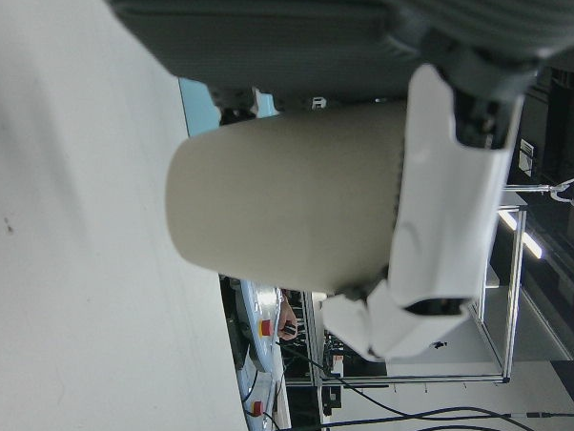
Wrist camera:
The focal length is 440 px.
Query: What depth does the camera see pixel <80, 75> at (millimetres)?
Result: It's roughly 326 millimetres from the lens.
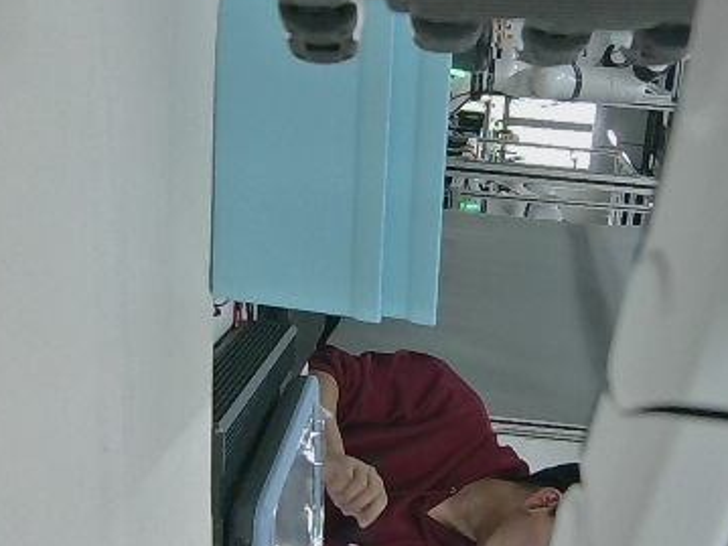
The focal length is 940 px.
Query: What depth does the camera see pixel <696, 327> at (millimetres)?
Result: It's roughly 125 millimetres from the lens.
